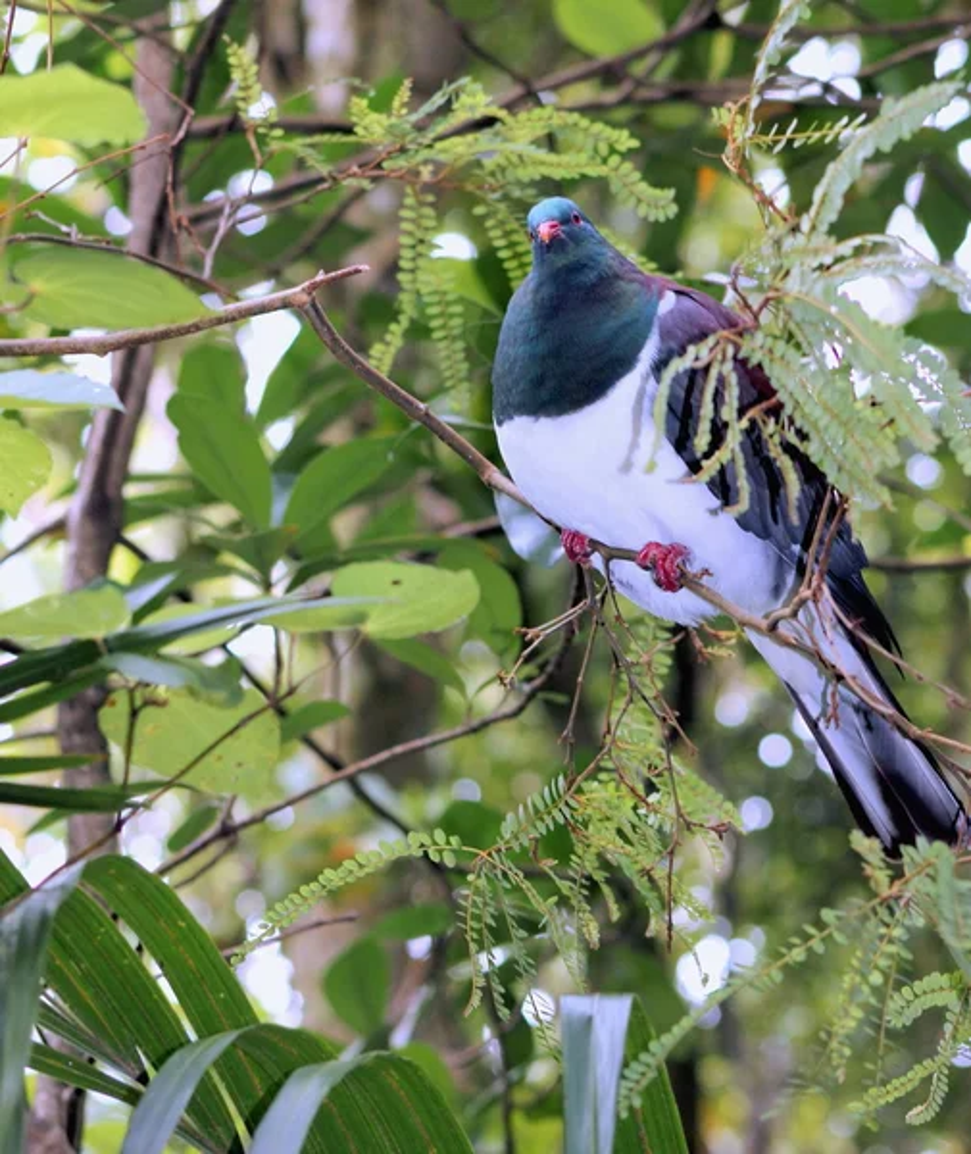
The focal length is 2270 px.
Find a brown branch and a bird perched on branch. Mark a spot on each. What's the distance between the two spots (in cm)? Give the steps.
Brown branch: pixel (383, 758), depth: about 150.6 cm
Bird perched on branch: pixel (683, 520), depth: about 150.3 cm
Difference in the image plane: about 25.4 cm
Depth difference = 150.6 - 150.3 = 0.3 cm
Distance = sqrt(difference in the image plane^2 + depth difference^2) = sqrt(25.4^2 + 0.3^2) = 25.4 cm
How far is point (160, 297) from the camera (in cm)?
110.5
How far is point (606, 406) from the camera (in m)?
1.457
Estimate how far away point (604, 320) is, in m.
1.492
